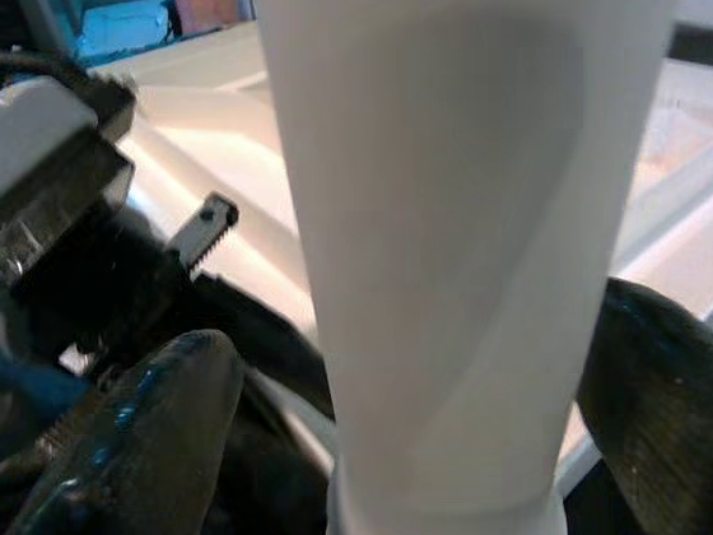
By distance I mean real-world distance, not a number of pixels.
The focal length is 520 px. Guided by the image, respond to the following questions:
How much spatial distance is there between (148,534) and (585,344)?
0.211 ft

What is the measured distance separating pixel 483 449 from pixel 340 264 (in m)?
0.036

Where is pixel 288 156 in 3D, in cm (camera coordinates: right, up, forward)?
(-0.9, 1.4, 6.5)

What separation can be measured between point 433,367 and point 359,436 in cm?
2.2

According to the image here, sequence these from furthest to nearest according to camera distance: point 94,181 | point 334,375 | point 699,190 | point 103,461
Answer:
1. point 699,190
2. point 94,181
3. point 334,375
4. point 103,461

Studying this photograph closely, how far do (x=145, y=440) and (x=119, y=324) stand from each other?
3.18 inches

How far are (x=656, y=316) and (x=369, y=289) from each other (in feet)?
0.143

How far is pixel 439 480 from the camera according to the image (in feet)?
0.261

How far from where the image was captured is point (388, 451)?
80 mm

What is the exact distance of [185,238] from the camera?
16.1 cm

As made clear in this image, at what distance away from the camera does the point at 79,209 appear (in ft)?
0.358

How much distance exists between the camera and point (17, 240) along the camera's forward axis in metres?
0.101

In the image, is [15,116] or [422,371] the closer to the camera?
[422,371]

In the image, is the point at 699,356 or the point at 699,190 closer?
the point at 699,356

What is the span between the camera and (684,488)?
0.064 metres

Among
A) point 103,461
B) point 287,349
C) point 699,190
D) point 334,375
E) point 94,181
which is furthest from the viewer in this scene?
point 699,190

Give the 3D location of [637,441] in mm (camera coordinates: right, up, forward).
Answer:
(37, -23, 70)

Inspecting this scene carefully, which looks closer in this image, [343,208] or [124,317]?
[343,208]

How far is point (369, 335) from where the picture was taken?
0.070m

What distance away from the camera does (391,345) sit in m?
0.069

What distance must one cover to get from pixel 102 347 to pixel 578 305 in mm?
119

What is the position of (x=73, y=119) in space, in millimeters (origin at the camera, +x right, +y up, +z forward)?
(-61, 32, 108)

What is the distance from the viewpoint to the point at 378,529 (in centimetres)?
9.0
